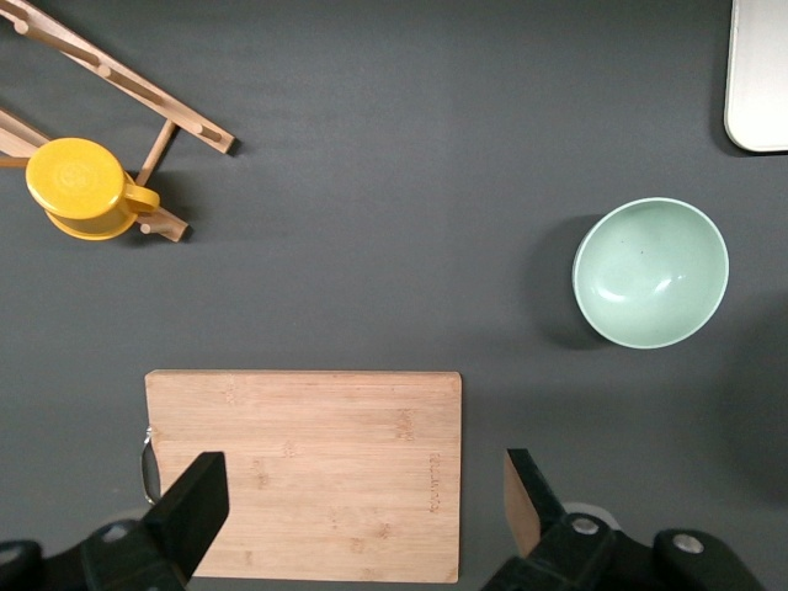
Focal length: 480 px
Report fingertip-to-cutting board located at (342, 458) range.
0.357 m
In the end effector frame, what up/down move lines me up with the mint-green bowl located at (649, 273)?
up: 0.062 m
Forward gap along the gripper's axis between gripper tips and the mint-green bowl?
0.303 m
